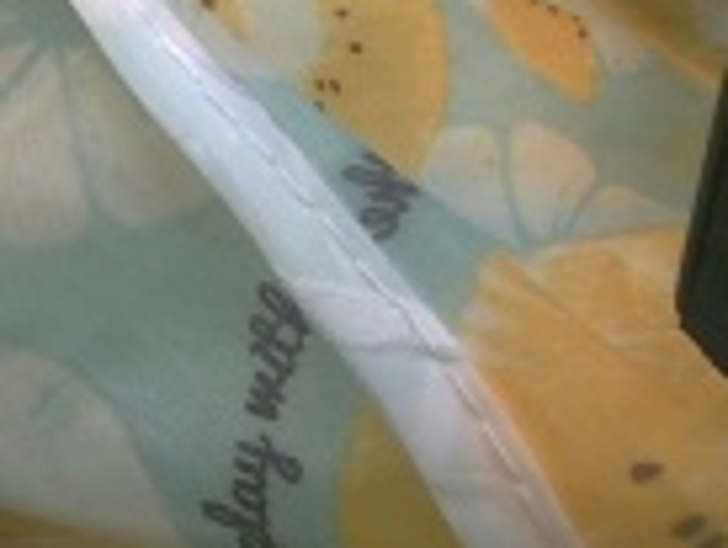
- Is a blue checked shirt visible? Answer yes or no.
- no
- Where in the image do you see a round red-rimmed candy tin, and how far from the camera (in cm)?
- no round red-rimmed candy tin in view
- Guess how far pixel x=178, y=194 is from the lens. Use cm. No need to be exact.
- about 10cm
